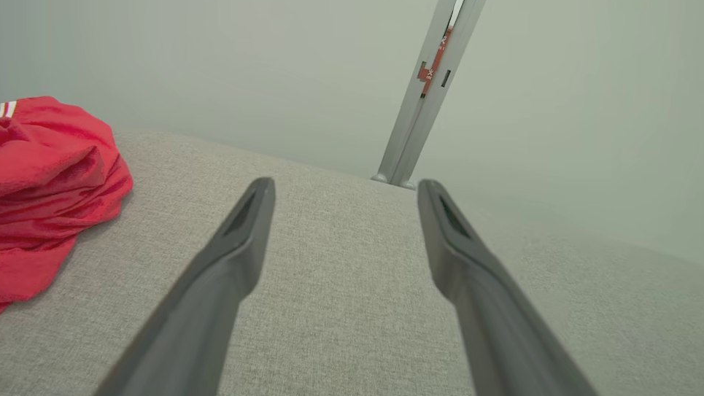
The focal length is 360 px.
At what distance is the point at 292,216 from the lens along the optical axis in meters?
0.359

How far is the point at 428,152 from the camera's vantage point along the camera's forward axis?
2.581ft

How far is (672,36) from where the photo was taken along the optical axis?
673 mm

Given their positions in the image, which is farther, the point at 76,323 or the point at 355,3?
the point at 355,3

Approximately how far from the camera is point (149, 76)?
2.227 feet

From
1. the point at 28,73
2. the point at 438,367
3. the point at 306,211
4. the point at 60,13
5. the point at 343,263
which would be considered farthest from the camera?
the point at 28,73

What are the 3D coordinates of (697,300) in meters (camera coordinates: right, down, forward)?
(0.450, 0.134, 0.477)

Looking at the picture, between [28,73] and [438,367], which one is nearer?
[438,367]

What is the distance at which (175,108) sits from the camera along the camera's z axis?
715 mm

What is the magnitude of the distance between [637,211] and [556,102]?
0.381 metres

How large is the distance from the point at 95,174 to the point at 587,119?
2.844 ft

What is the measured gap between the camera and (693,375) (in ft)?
1.113

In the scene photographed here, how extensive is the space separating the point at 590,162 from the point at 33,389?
3.156 ft

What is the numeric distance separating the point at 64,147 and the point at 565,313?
45.2 centimetres

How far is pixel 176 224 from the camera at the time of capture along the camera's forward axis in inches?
11.97

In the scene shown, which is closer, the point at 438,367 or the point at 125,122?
the point at 438,367

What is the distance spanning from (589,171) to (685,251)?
0.411 meters

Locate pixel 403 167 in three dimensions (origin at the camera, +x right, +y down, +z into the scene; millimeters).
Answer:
(114, -70, 809)

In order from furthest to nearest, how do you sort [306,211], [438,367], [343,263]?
[306,211] > [343,263] > [438,367]

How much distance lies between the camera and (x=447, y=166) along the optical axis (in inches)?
31.76

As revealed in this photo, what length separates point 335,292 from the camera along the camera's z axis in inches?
11.55

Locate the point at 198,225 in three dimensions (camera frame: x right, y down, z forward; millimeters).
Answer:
(-137, 25, 310)

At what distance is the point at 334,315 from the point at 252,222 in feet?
0.676
